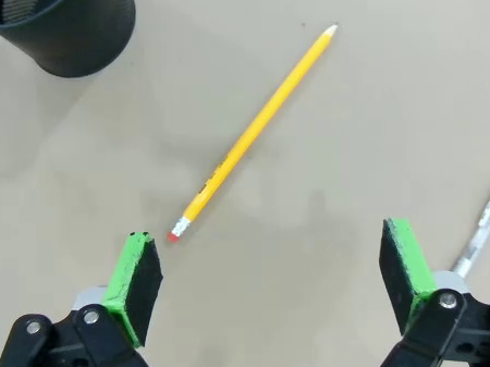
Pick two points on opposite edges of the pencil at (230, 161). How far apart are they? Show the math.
Actual size: about 18.0 cm
Opposite edges: (170, 240), (334, 25)
Size in pixels = sqrt((334 - 170)^2 + (240 - 25)^2) = 270 px
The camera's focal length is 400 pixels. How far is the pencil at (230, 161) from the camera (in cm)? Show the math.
Depth = focal length * actual size / size in pixels = 400 * 18.0 / 270 = 26.7 cm
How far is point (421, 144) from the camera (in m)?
0.268
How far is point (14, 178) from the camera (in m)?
0.227
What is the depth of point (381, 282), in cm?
25.6
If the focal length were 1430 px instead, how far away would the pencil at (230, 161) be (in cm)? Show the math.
Depth = focal length * actual size / size in pixels = 1430 * 18.0 / 270 = 95.3 cm
